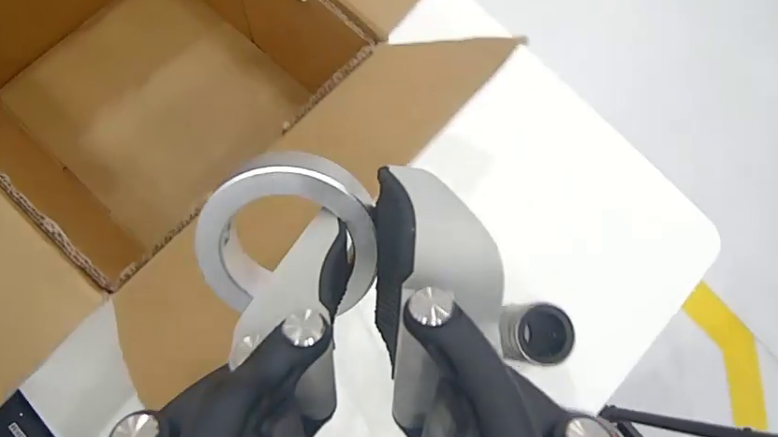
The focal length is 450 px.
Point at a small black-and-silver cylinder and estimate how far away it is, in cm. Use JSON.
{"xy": [538, 329], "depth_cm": 35.7}
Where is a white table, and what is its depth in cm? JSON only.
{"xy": [617, 196], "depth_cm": 46.2}
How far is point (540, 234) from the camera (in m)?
0.444
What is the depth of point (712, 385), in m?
1.034
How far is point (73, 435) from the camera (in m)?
0.360
